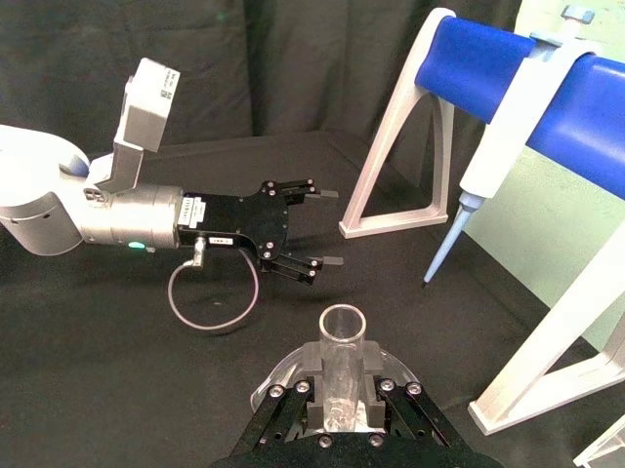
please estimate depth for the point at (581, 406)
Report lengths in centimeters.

Maybe 34.6 centimeters.

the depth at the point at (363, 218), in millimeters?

The depth is 543 millimeters.

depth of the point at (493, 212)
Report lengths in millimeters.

The camera is 856 millimeters from the point at (493, 212).

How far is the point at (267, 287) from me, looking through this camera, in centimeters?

44.0 centimeters, roughly.

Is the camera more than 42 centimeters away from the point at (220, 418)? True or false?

False.

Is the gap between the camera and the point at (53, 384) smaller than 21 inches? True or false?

True.

